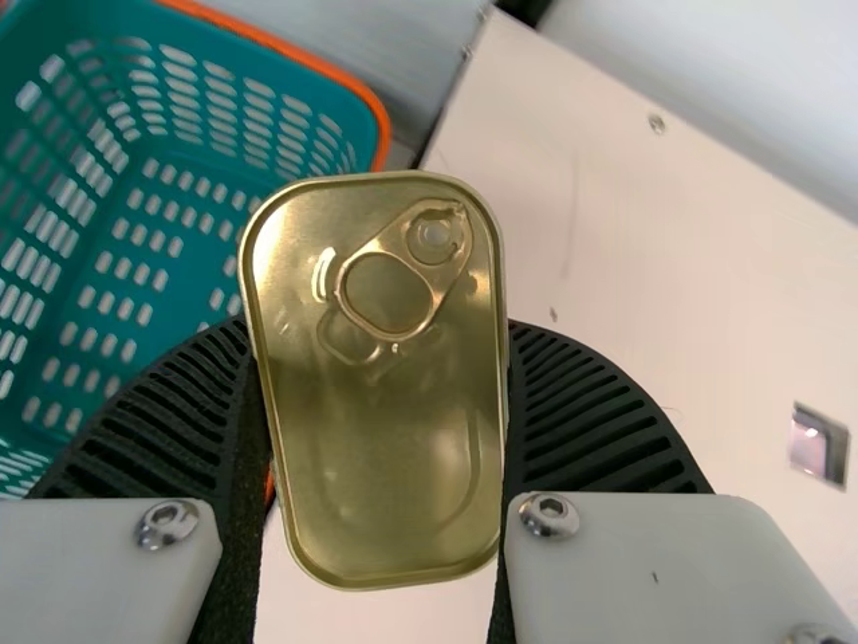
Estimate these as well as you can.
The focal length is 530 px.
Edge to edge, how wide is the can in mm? 51
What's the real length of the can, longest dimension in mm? 89
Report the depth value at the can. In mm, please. 107
